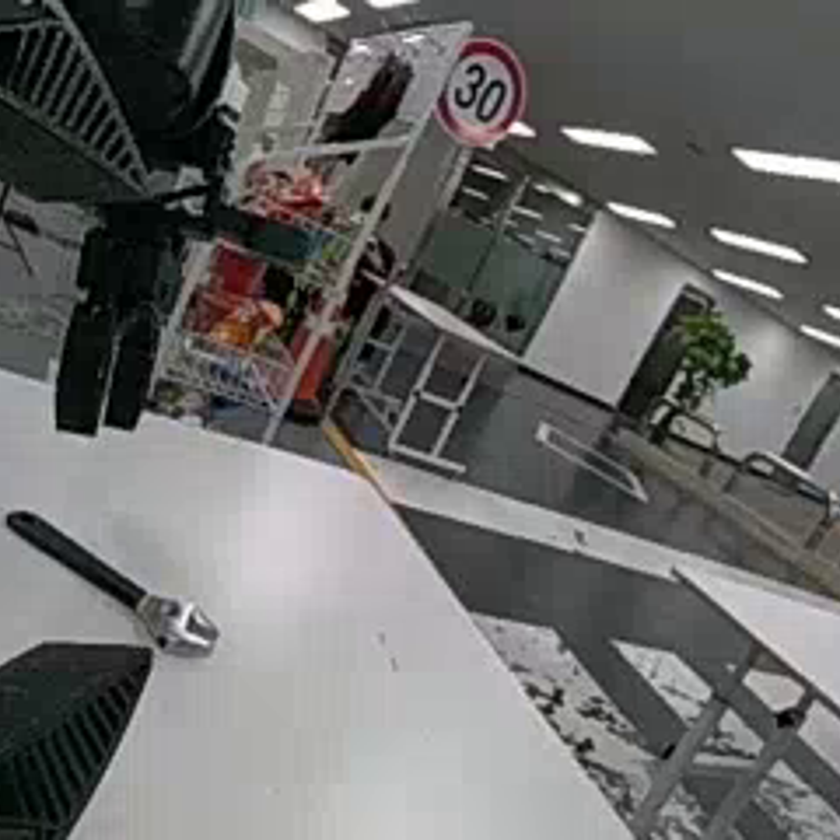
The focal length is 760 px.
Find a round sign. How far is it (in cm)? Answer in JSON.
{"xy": [484, 96], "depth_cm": 334.6}
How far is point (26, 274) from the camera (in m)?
3.905
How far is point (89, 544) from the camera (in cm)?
59.6
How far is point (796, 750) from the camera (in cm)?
282.6
